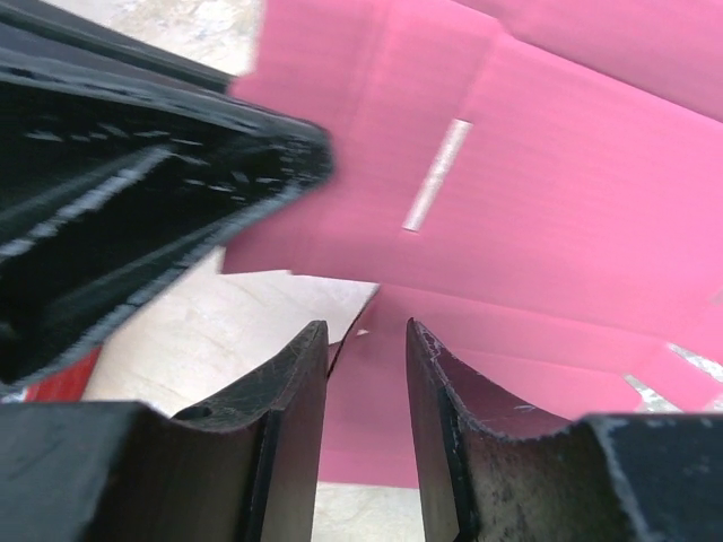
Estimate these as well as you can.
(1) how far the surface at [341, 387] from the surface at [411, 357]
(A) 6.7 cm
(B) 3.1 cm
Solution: (A)
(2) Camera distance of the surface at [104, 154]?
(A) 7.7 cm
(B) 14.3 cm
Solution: (A)
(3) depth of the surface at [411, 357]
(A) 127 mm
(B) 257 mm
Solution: (A)
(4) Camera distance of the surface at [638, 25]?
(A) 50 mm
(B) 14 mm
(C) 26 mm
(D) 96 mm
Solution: (D)
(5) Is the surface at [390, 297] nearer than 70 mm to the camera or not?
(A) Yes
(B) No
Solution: (B)
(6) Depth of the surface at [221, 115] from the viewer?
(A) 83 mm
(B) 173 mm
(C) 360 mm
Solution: (A)
